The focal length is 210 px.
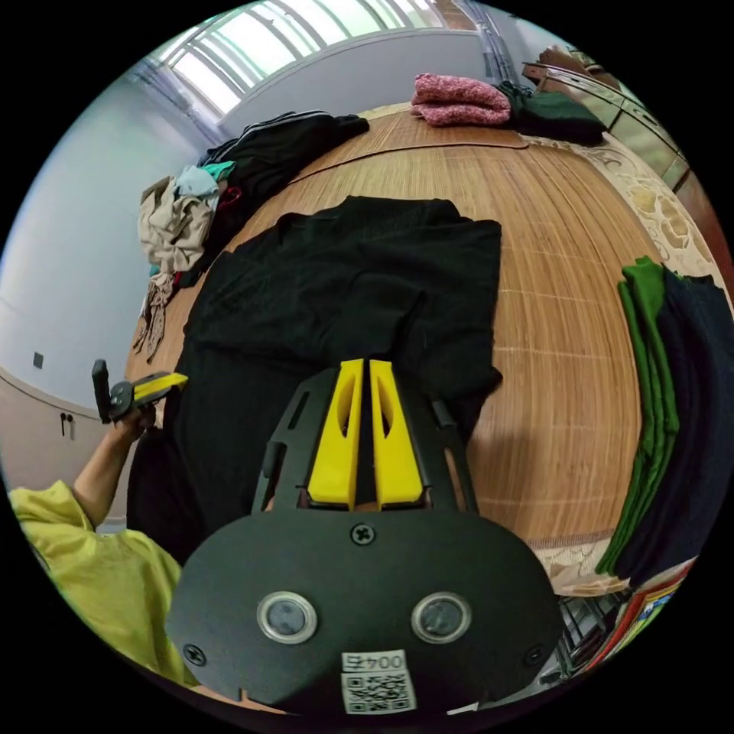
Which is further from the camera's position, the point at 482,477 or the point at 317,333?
the point at 317,333

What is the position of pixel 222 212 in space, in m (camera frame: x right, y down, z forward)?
(-0.492, -0.531, 0.495)

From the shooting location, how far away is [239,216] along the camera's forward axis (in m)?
0.537

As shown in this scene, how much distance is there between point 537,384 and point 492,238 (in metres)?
0.186

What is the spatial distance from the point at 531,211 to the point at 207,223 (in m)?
0.860

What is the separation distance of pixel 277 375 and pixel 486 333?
0.263m

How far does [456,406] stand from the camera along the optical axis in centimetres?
18.4

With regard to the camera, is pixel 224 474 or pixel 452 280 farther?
pixel 224 474

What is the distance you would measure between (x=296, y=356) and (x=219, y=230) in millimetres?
678

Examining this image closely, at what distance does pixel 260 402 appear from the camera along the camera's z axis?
0.282m

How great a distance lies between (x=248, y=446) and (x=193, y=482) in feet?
0.695

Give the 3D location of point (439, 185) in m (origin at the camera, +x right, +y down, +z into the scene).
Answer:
(0.134, -0.354, 0.301)

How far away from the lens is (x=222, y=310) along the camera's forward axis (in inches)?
14.94

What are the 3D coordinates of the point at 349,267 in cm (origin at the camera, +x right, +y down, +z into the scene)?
(-2.7, -14.4, 27.6)

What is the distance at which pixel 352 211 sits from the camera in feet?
1.038

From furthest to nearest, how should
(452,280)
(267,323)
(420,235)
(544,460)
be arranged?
(267,323) → (420,235) → (452,280) → (544,460)

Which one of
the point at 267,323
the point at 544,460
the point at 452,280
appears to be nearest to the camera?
the point at 544,460

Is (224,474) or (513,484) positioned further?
(224,474)

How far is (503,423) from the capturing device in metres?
0.176

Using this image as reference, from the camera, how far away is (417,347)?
0.209 metres

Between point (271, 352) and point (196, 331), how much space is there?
0.987ft

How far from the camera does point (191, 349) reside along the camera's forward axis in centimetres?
41.3

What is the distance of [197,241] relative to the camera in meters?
0.493
